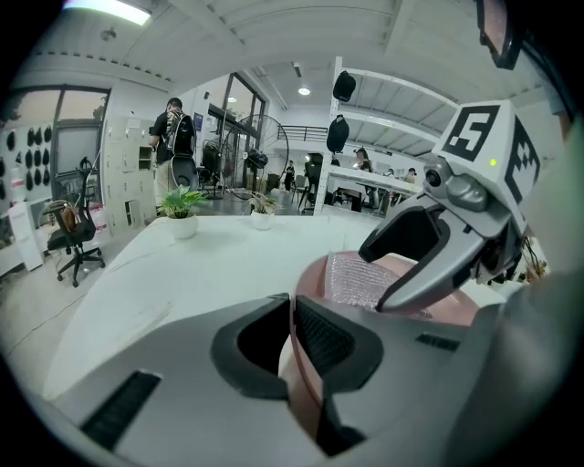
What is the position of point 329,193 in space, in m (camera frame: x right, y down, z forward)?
(0.583, -0.538, 1.981)

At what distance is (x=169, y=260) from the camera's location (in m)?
0.16

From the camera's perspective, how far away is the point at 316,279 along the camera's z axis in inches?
6.06

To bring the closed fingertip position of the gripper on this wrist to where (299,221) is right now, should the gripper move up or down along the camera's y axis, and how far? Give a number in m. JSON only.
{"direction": "up", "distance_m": 0.082}

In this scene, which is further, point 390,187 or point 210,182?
point 210,182

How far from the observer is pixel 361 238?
38.3 cm

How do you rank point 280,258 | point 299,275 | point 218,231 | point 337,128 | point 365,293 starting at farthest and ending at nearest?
point 337,128, point 218,231, point 280,258, point 299,275, point 365,293

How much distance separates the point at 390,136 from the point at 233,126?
4.92 metres

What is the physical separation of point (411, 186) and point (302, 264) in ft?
3.63

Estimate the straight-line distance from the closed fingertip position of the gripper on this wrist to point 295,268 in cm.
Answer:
9.8

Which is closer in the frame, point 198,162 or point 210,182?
point 198,162

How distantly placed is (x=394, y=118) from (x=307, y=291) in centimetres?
149.7

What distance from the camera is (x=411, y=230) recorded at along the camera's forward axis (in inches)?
4.89

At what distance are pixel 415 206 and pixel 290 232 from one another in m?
0.27

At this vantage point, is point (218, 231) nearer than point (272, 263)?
No

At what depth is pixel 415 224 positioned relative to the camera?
0.12 metres

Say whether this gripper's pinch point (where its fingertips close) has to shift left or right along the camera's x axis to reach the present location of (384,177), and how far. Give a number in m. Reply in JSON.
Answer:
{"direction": "right", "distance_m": 0.667}

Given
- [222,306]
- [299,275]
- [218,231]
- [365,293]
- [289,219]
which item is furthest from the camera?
[289,219]

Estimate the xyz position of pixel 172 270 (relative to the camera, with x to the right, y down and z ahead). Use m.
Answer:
(-0.162, 0.056, 0.148)

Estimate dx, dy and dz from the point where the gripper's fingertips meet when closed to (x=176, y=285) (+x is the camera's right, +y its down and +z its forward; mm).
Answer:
(-144, 13, 19)

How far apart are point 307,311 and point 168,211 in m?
0.27

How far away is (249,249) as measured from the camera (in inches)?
9.42

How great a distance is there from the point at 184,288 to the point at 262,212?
231 millimetres

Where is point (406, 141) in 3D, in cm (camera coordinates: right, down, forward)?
(102.1, -77.8, 87.2)

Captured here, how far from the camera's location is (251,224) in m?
0.36

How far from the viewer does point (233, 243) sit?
251 mm

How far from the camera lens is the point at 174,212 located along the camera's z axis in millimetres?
207
